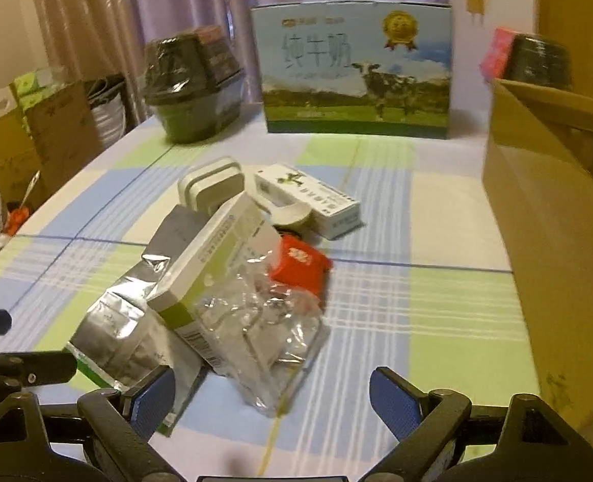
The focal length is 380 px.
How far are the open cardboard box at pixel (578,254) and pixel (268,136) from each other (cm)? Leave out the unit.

46.8

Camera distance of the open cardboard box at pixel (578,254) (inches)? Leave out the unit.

6.7

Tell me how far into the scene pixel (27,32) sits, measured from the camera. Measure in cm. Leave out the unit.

138.4

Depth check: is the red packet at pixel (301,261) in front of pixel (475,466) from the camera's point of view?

No.

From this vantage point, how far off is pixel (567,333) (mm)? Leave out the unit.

173

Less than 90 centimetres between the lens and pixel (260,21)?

Yes.

